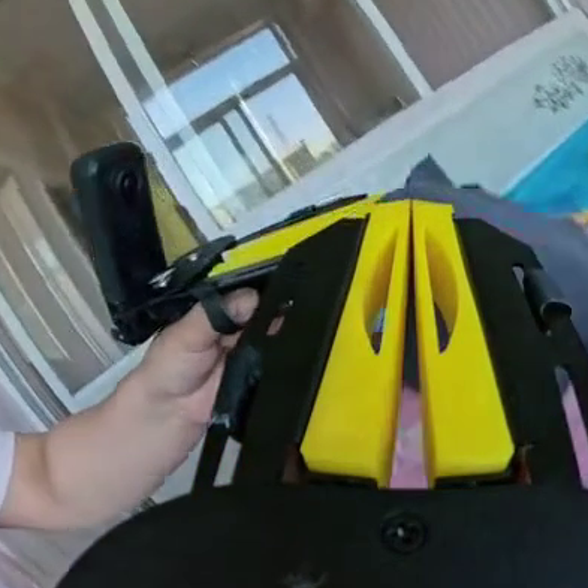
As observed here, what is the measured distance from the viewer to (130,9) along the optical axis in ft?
4.71

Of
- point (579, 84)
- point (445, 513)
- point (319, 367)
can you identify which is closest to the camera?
point (445, 513)

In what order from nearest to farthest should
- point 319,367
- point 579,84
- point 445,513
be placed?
point 445,513
point 319,367
point 579,84

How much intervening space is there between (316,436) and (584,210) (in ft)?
4.18

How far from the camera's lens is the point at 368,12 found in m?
1.42

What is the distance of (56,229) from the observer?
165.7 cm

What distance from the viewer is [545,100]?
1417 millimetres

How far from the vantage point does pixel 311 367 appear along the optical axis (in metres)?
0.08

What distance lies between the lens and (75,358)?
5.792ft

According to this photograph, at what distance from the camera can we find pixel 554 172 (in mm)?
1312

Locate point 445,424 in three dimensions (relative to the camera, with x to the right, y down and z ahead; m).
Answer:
(0.024, 0.022, 0.066)

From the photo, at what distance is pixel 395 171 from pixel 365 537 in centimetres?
150.7

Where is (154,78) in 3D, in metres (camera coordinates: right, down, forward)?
(-0.582, -0.792, 1.480)

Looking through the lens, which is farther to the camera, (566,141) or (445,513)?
(566,141)

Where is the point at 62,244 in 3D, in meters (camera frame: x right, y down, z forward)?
(-0.984, -0.162, 1.674)

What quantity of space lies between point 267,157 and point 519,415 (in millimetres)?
1678

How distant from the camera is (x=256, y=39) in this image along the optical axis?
157.8 centimetres

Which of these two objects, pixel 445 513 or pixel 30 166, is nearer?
pixel 445 513

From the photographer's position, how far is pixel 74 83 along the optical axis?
4.926ft

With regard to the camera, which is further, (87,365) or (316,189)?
(87,365)

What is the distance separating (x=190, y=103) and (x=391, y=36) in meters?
0.86

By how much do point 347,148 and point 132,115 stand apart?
2.700ft

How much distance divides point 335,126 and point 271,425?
1730mm
